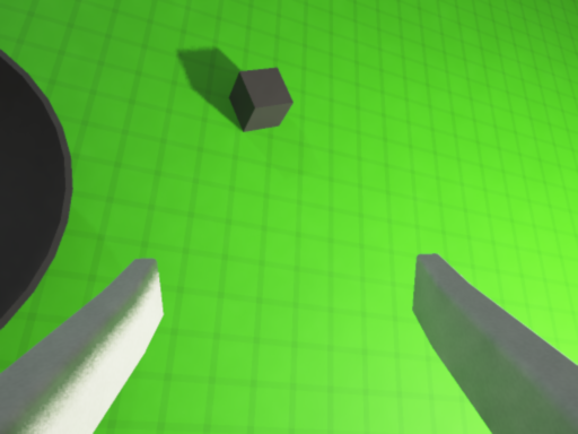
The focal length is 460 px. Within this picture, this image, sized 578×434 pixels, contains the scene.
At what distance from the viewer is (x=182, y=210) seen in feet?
0.898

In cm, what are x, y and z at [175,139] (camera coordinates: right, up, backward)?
(-7.1, 4.8, -29.0)

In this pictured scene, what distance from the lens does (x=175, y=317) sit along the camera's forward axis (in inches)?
9.80

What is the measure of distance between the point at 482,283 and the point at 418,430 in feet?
0.386

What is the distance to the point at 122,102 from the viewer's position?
0.941 feet

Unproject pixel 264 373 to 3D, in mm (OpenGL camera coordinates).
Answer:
(-13, -86, -254)

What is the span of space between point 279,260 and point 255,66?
0.147 m

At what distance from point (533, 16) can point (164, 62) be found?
0.418 metres

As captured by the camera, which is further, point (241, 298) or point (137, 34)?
point (137, 34)

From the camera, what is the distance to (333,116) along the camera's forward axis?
1.131ft

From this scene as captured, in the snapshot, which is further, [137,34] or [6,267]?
[137,34]

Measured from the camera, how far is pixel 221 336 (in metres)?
0.254

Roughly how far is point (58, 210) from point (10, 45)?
0.439ft

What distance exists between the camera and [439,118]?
0.387 meters

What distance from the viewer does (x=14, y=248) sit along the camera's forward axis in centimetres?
21.7

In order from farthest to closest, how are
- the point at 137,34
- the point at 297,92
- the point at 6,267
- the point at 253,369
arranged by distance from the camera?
the point at 297,92
the point at 137,34
the point at 253,369
the point at 6,267

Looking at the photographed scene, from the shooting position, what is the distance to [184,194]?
278 mm
